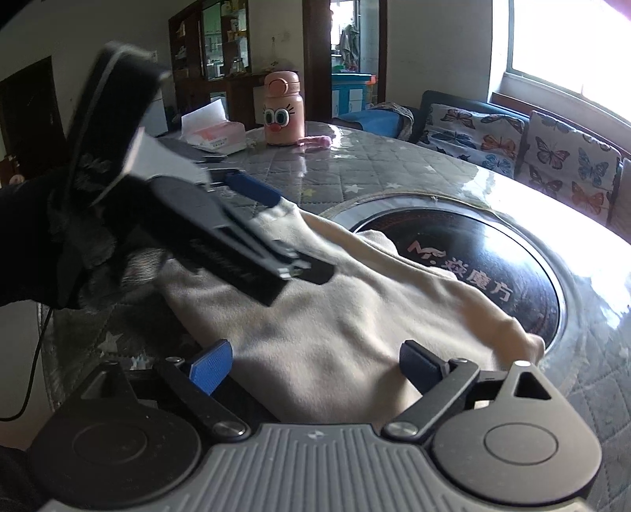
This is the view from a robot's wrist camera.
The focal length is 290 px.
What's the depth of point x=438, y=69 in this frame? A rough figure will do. 1.5 m
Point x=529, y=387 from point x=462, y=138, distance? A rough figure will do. 1.7 m
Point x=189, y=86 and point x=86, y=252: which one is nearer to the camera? point x=86, y=252
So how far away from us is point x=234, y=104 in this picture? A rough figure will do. 2.4 m
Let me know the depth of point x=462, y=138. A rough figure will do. 1.4 m
